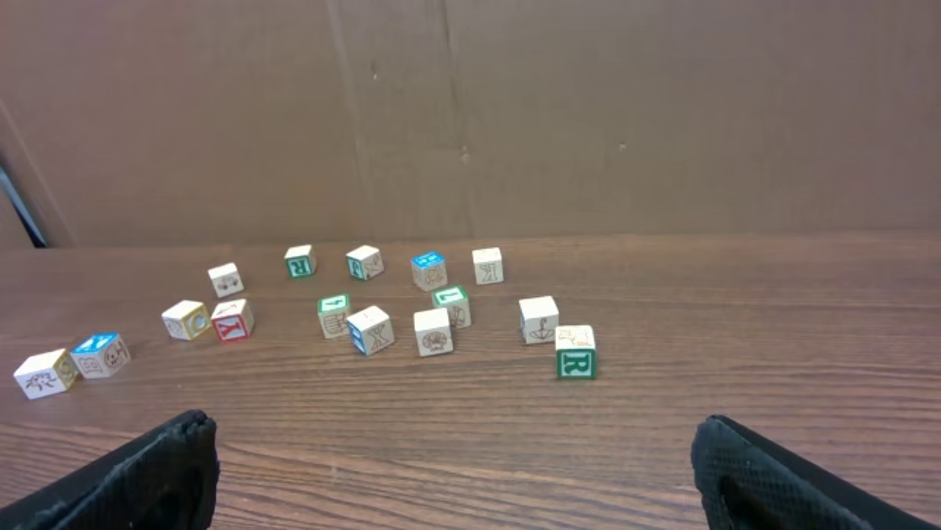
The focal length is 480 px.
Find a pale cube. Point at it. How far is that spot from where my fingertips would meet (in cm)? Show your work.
Where the fingertips would meet: pixel (465, 438), depth ≈ 9.5 cm
Pale cube: pixel (433, 323), depth ≈ 41.1 cm
Forward = object depth − fingertip depth = 41.1 − 9.5 = 31.6 cm
Right of the fingertips ≈ -2.8 cm
Down from the fingertips ≈ 1.7 cm
Total distance = √(forward² + right² + down²) = √(31.6² + (-2.8)² + 1.7²) = 31.8 cm
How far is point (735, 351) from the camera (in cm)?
37.9
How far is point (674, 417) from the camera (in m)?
0.33
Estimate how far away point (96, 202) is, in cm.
81.9
